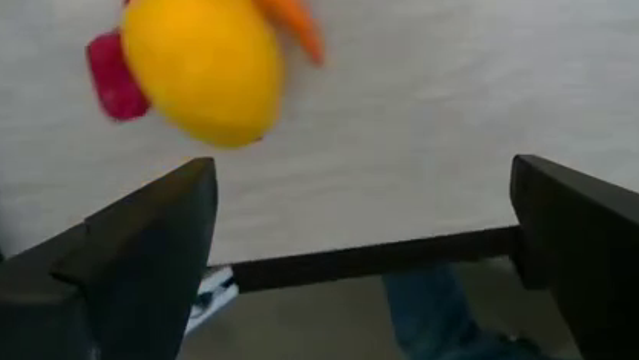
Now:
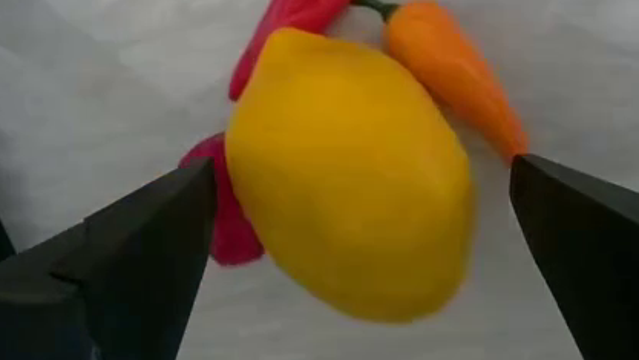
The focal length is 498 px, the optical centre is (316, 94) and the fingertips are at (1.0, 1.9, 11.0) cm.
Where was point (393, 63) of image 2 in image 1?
out of view
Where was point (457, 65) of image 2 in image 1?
out of view
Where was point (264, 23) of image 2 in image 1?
out of view
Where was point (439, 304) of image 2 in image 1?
[258, 133]
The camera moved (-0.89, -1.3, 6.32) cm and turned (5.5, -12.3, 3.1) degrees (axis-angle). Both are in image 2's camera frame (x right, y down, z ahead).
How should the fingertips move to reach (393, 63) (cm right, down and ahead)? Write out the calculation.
Same point in image 1: out of view, so can't triangulate
Depth by eye: about 10.5 cm
Right of the camera = (x - centre x) * depth / focal length = (393 - 316) * 10.5 / 498 = 1.6 cm
Down from the camera = (y - centre y) * depth / focal length = (63 - 94) * 10.5 / 498 = -0.7 cm
From the fingertips = (right, down, depth) - fingertips = (1.6, -0.7, 10.5) - (1.0, 1.9, 11.0) = (0.6, -2.6, -0.5) cm
Between the fingers? no
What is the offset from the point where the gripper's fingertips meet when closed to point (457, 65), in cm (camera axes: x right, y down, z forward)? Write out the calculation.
Same point in image 1: out of view, so can't triangulate
Depth by eye: about 11.1 cm
Right of the camera = (x - centre x) * depth / focal length = (457 - 316) * 11.1 / 498 = 3.1 cm
Down from the camera = (y - centre y) * depth / focal length = (65 - 94) * 11.1 / 498 = -0.6 cm
From the fingertips = (right, down, depth) - fingertips = (3.1, -0.6, 11.1) - (1.0, 1.9, 11.0) = (2.1, -2.5, 0.1) cm
Between the fingers? no
